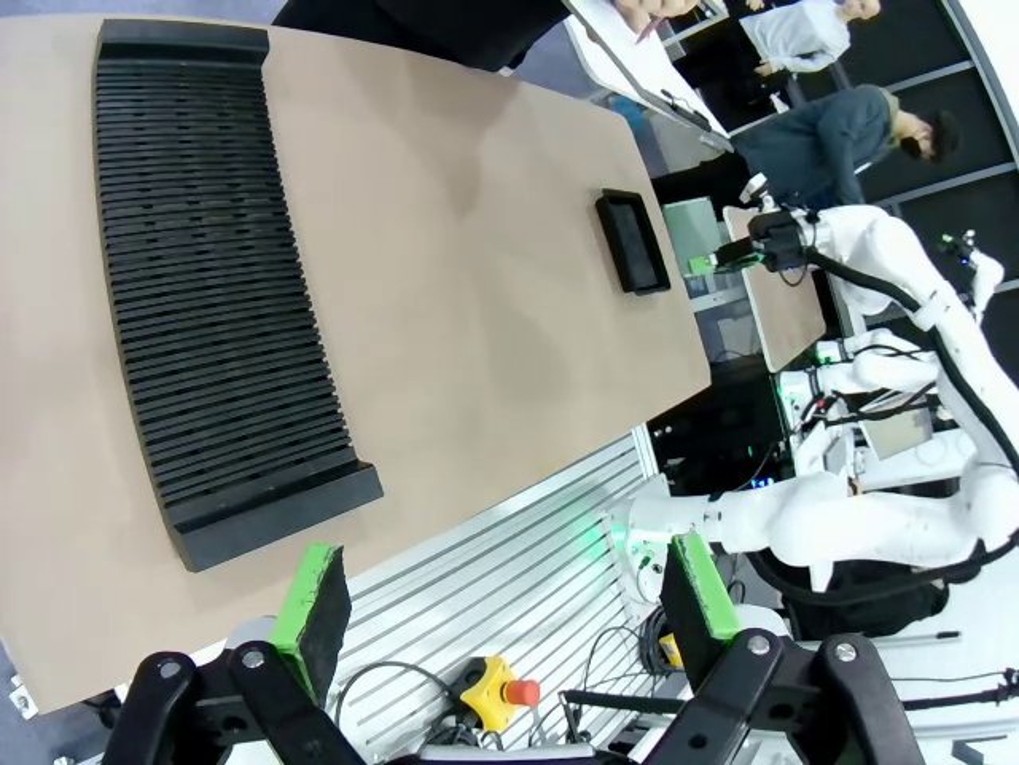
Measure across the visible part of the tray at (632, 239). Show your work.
Real span ≈ 18.8 cm
Edges: (614, 190), (648, 292)
Apparent span = sqrt((648 - 614)^2 + (292 - 190)^2) = 108 px
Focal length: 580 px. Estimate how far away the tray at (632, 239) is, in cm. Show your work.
Depth = focal length * real span / apparent span = 580 * 18.8 / 108 = 101.0 cm
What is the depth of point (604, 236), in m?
0.937
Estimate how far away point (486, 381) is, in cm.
67.1
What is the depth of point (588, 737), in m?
0.831
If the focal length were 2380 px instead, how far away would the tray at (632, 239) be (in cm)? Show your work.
Depth = focal length * real span / apparent span = 2380 * 18.8 / 108 = 414.3 cm
